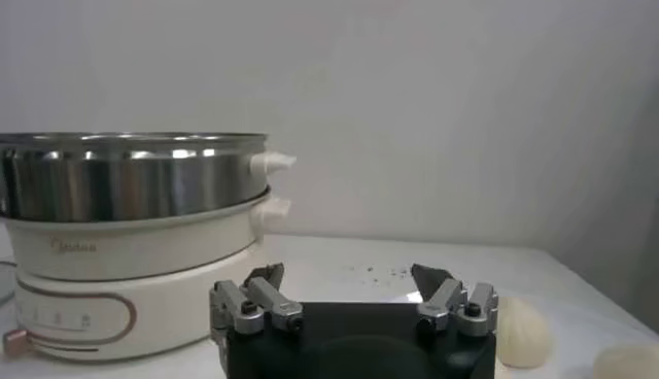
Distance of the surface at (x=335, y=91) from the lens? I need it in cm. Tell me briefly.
66.2 cm, roughly.
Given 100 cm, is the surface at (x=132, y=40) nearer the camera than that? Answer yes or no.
yes
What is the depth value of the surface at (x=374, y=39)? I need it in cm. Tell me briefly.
Somewhere near 63.3 cm.
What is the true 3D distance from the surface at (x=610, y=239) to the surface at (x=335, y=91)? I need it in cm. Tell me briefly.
Best guess: 61.4 cm.
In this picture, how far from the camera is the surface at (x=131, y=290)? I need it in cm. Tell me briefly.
Maybe 31.4 cm.
